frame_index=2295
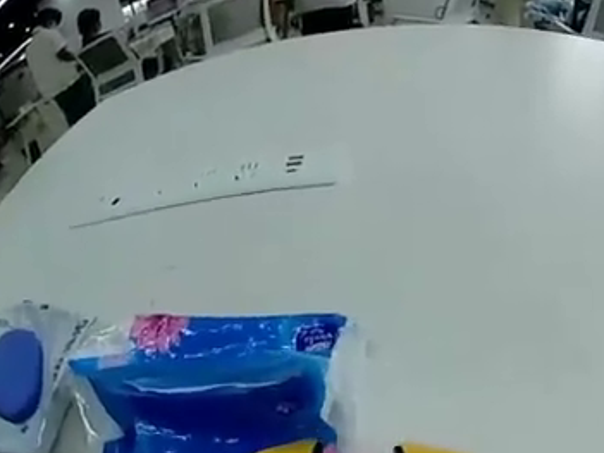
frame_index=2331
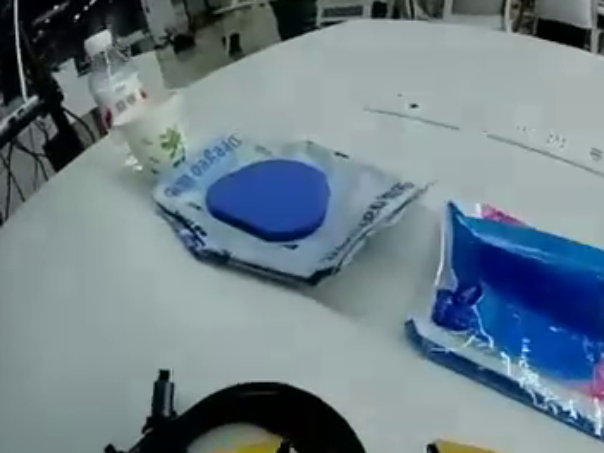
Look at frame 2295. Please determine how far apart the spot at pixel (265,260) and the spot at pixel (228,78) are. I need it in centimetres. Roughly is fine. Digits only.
47
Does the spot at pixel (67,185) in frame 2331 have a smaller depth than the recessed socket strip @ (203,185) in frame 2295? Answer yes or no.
No
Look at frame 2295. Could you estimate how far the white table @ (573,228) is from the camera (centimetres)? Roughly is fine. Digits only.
18
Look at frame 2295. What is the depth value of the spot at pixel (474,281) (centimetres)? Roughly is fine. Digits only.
17
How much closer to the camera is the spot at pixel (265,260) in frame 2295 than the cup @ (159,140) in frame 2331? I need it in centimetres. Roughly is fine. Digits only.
10
